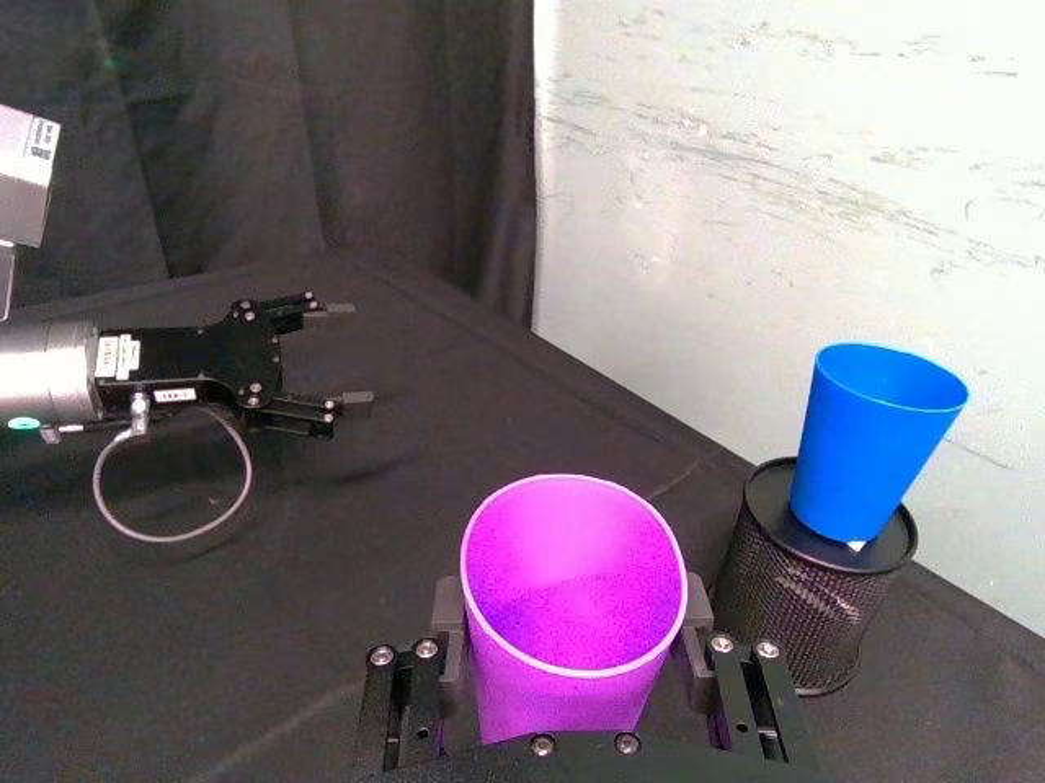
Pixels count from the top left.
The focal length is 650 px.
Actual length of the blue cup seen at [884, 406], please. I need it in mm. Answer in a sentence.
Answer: The estimated length of the blue cup seen at [884, 406] is 93 mm.
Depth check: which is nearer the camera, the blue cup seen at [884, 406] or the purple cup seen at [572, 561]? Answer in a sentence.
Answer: Between the blue cup seen at [884, 406] and the purple cup seen at [572, 561], the one more in the foreground is the purple cup.
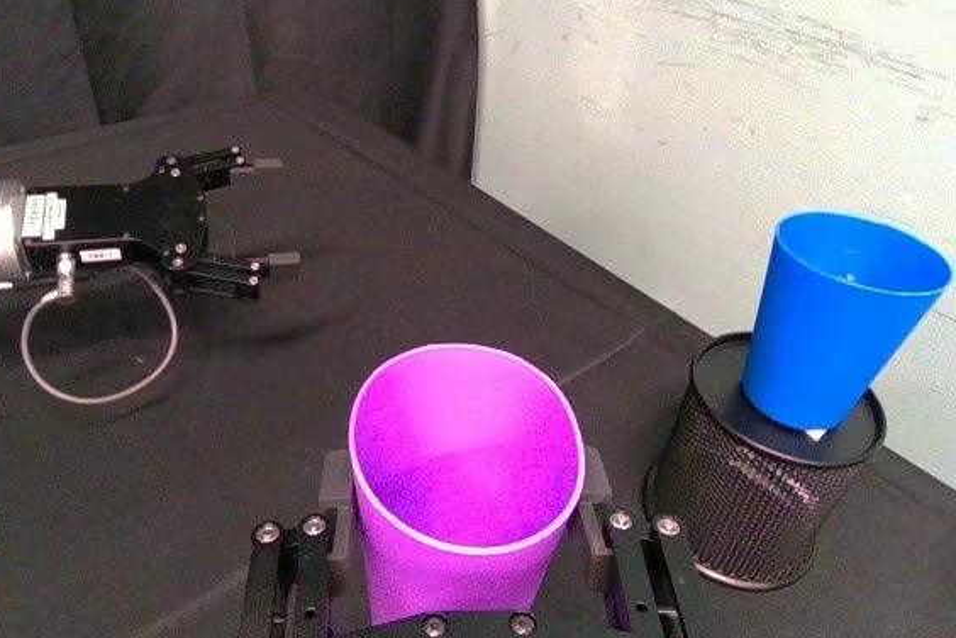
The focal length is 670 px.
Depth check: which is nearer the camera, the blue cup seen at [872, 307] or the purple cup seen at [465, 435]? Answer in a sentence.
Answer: Between the blue cup seen at [872, 307] and the purple cup seen at [465, 435], the one more in the foreground is the purple cup.
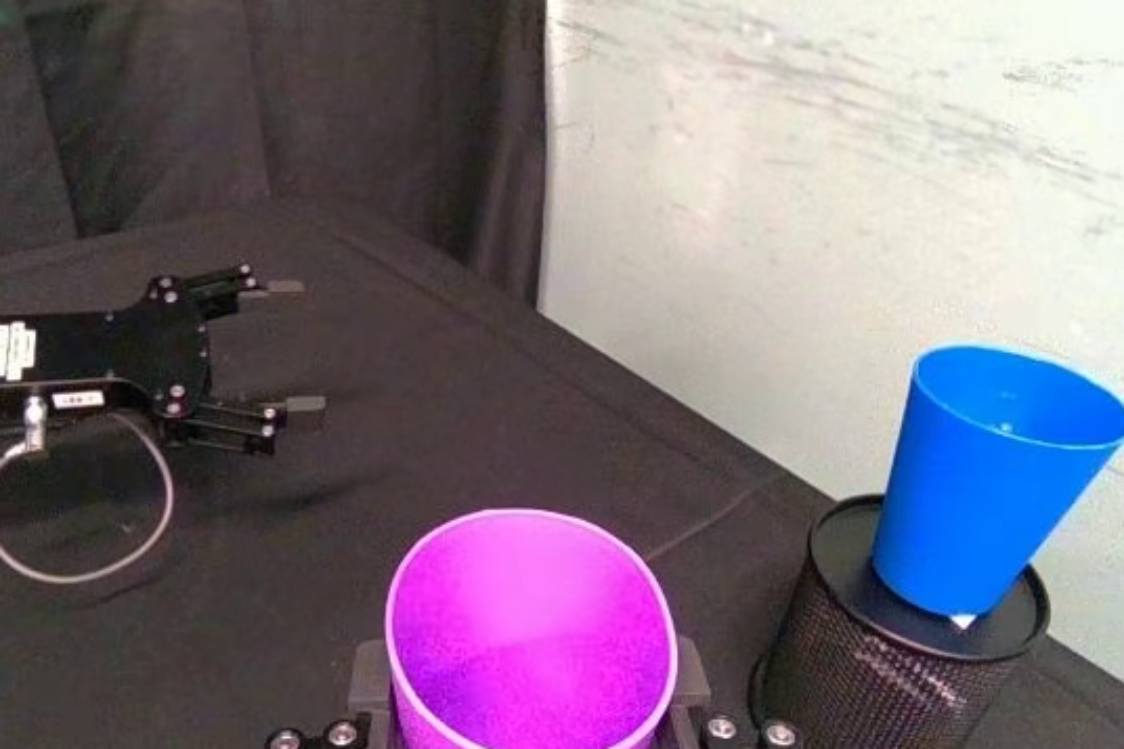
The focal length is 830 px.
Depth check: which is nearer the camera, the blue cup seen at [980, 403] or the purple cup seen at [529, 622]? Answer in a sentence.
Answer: Between the blue cup seen at [980, 403] and the purple cup seen at [529, 622], the one more in the foreground is the purple cup.
